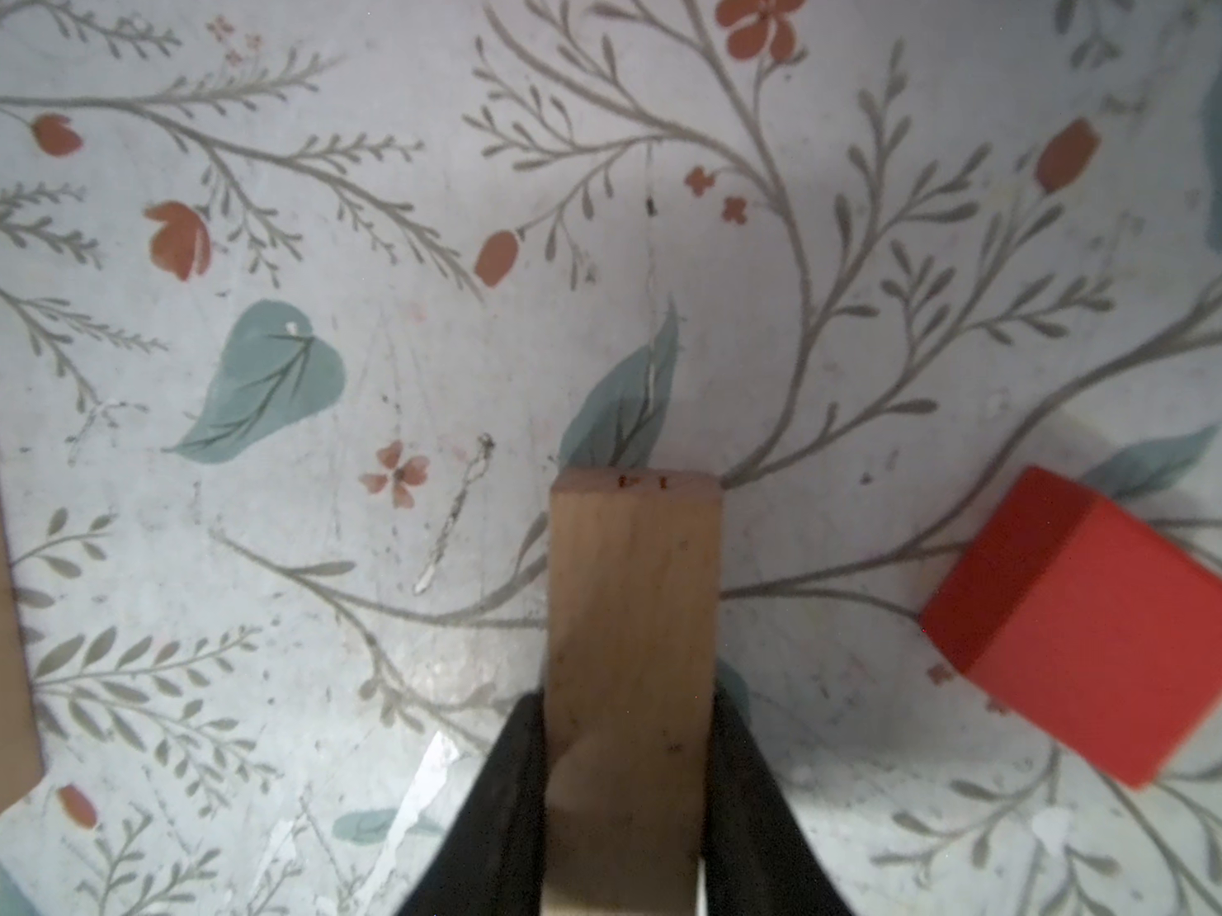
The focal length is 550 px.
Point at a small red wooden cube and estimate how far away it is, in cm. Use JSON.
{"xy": [1098, 624], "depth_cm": 7.5}
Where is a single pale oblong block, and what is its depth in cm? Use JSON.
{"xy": [634, 578], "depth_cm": 7.8}
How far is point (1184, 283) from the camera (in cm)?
8.1
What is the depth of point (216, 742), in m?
0.103
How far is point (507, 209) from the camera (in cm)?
8.6
